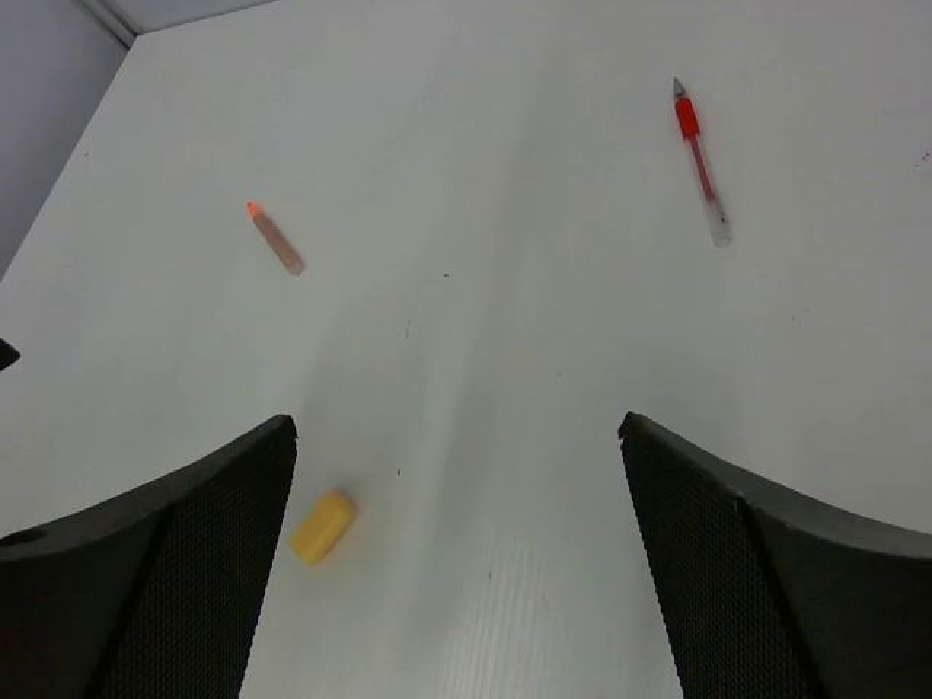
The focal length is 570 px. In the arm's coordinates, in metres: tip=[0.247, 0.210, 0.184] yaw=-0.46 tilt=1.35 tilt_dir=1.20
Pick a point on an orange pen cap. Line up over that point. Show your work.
Orange pen cap: at (322, 526)
Where the gripper would land: (583, 532)
Offset right in the picture ≈ -0.149 m
Offset up in the picture ≈ 0.010 m
Picture right, in the arm's axes = (cos(yaw), sin(yaw)) = (cos(-0.46), sin(-0.46)) = (0.896, -0.444)
Picture up, in the arm's axes = (-sin(yaw), cos(yaw)) = (0.444, 0.896)
Move = offset right · picture right + offset up · picture up = -0.149 · (0.896, -0.444) + 0.010 · (0.444, 0.896) = (-0.129, 0.075) m
Target = tip + move = (0.247, 0.210) + (-0.129, 0.075) = (0.118, 0.285) m
Distance to move = √((-0.129)² + 0.075²) = 0.149 m
Lined up to begin with (within 0.02 m)? 0.149 ≥ 0.02, so no
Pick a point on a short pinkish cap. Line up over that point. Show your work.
Short pinkish cap: at (274, 236)
Where the gripper would land: (583, 532)
Offset right in the picture ≈ -0.225 m
Offset up in the picture ≈ 0.245 m
Picture right, in the arm's axes = (cos(yaw), sin(yaw)) = (cos(-0.46), sin(-0.46)) = (0.896, -0.444)
Picture up, in the arm's axes = (-sin(yaw), cos(yaw)) = (0.444, 0.896)
Move = offset right · picture right + offset up · picture up = -0.225 · (0.896, -0.444) + 0.245 · (0.444, 0.896) = (-0.093, 0.319) m
Target = tip + move = (0.247, 0.210) + (-0.093, 0.319) = (0.154, 0.529) m
Distance to move = √((-0.093)² + 0.319²) = 0.332 m
Lined up to begin with (within 0.02 m)? 0.332 ≥ 0.02, so no
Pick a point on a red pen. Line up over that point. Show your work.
Red pen: at (699, 160)
Where the gripper would land: (583, 532)
Offset right in the picture ≈ 0.096 m
Offset up in the picture ≈ 0.215 m
Picture right, in the arm's axes = (cos(yaw), sin(yaw)) = (cos(-0.46), sin(-0.46)) = (0.896, -0.444)
Picture up, in the arm's axes = (-sin(yaw), cos(yaw)) = (0.444, 0.896)
Move = offset right · picture right + offset up · picture up = 0.096 · (0.896, -0.444) + 0.215 · (0.444, 0.896) = (0.181, 0.150) m
Target = tip + move = (0.247, 0.210) + (0.181, 0.150) = (0.428, 0.360) m
Distance to move = √(0.181² + 0.150²) = 0.235 m
Lined up to begin with (within 0.02 m)? 0.235 ≥ 0.02, so no
